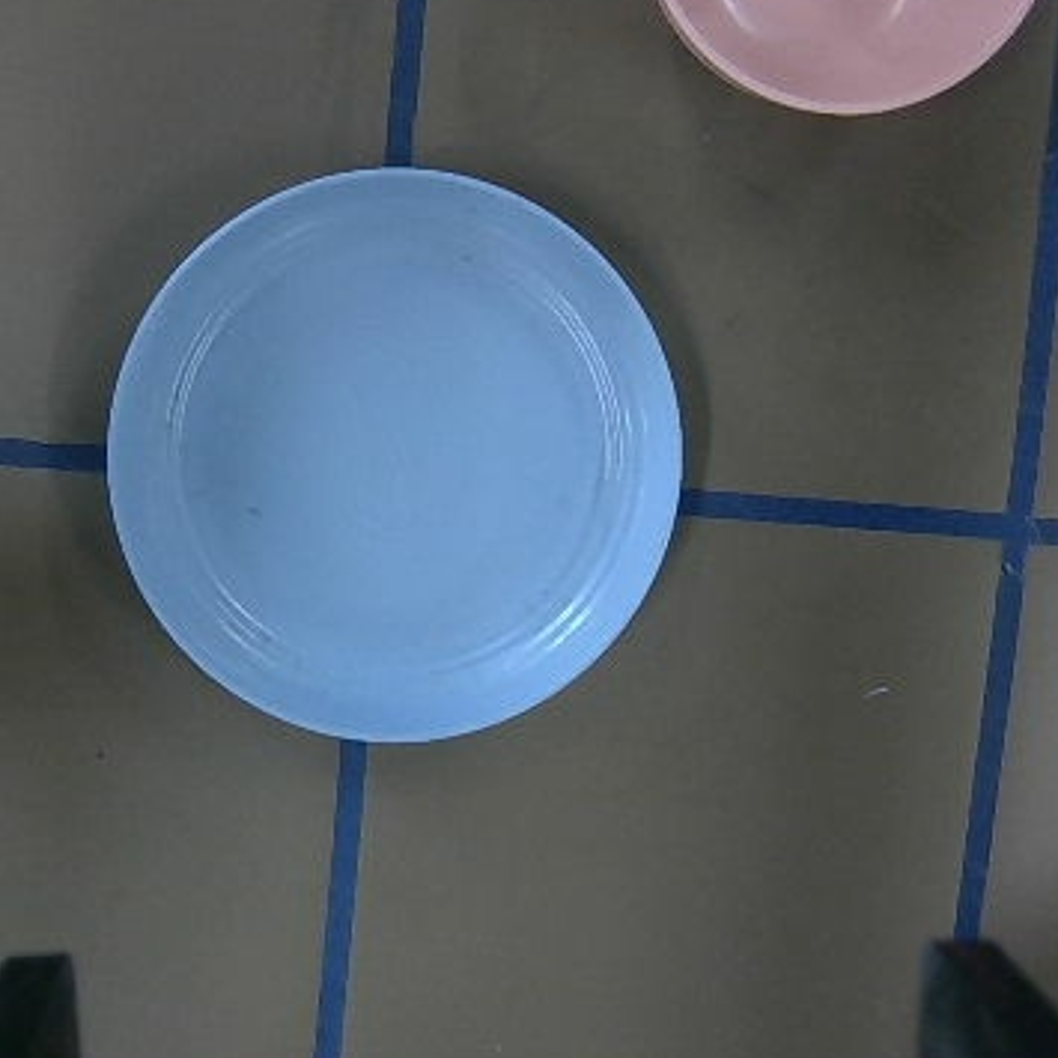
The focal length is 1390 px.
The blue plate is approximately 0.202 m in width.
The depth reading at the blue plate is 0.503 m.
